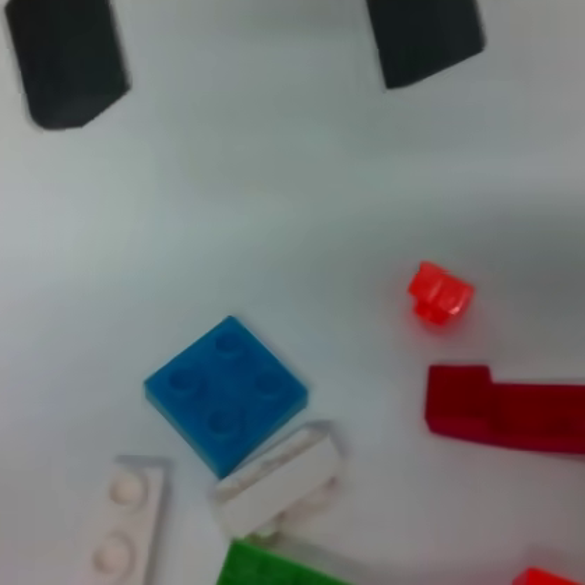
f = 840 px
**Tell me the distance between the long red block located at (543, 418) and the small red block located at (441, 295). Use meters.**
0.04 meters

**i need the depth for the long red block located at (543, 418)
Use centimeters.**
22 centimeters

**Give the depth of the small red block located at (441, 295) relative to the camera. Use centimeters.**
23 centimeters

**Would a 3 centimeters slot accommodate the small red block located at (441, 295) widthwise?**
yes

